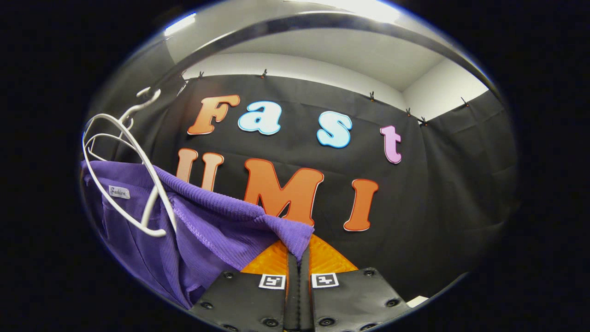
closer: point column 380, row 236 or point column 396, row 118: Point column 380, row 236
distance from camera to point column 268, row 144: 69.0 centimetres
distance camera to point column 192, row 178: 62.1 centimetres
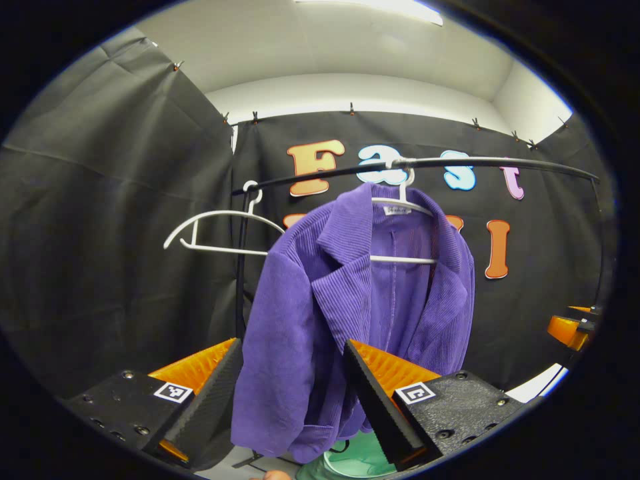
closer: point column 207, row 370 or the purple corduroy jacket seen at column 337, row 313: Point column 207, row 370
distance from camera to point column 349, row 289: 23.0 centimetres
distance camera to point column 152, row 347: 39.0 centimetres
